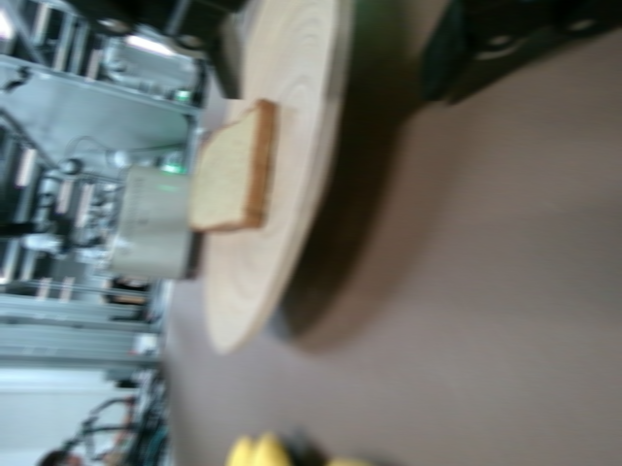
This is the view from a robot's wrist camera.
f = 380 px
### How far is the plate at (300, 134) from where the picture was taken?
Roughly 21.9 cm from the viewpoint.

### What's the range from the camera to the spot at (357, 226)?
It's 19.6 cm away.

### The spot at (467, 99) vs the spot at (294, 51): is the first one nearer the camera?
Yes.

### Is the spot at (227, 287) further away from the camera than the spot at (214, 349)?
No.

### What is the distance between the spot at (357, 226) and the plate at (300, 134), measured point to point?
They're about 6.6 cm apart.

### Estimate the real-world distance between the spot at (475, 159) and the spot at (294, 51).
Approximately 17.9 cm.

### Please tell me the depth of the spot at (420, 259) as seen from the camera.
Close to 14.6 cm.

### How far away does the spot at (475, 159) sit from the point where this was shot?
Its depth is about 12.8 cm.

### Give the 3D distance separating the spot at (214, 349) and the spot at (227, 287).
About 22.3 cm, straight-line.

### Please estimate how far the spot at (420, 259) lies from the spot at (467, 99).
About 6.2 cm apart.

